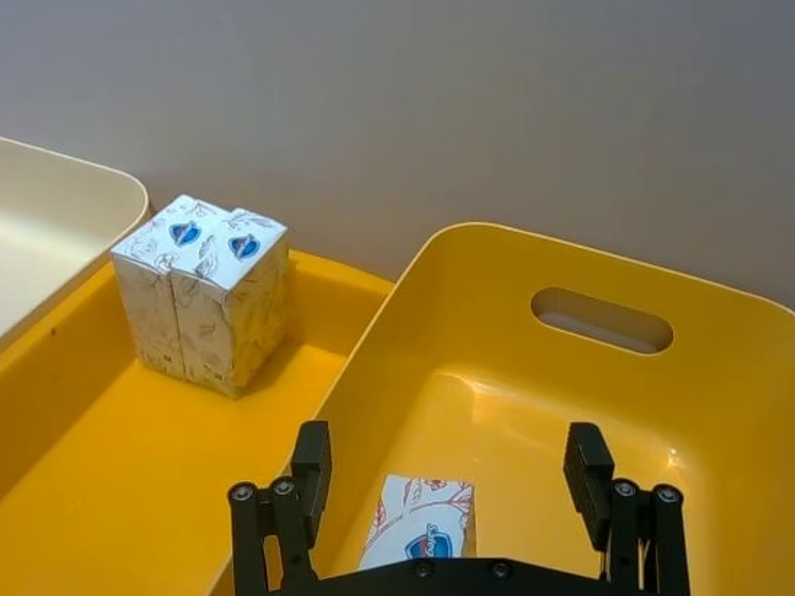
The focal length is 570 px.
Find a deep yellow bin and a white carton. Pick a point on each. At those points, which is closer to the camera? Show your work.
Deep yellow bin: pixel (760, 415), depth ~ 30.1 cm
White carton: pixel (419, 522), depth ~ 20.7 cm
Depths: 20.7 < 30.1
Answer: white carton
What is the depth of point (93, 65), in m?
0.340
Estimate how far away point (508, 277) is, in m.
0.328
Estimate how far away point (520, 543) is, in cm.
31.4
